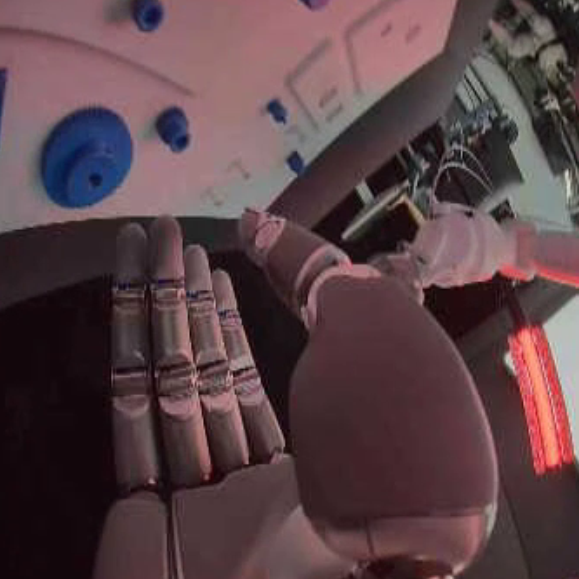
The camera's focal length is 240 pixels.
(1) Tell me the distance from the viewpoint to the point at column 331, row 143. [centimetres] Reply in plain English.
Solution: In this image, the depth of the point at column 331, row 143 is roughly 34.8 centimetres.
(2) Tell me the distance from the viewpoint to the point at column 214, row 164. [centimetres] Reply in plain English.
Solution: In this image, the depth of the point at column 214, row 164 is roughly 22.6 centimetres.
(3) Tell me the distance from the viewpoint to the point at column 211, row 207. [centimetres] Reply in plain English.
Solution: In this image, the depth of the point at column 211, row 207 is roughly 29.0 centimetres.
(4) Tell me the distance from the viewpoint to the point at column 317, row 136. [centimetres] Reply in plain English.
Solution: In this image, the depth of the point at column 317, row 136 is roughly 30.6 centimetres.
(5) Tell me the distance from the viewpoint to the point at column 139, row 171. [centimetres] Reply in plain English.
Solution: In this image, the depth of the point at column 139, row 171 is roughly 16.3 centimetres.
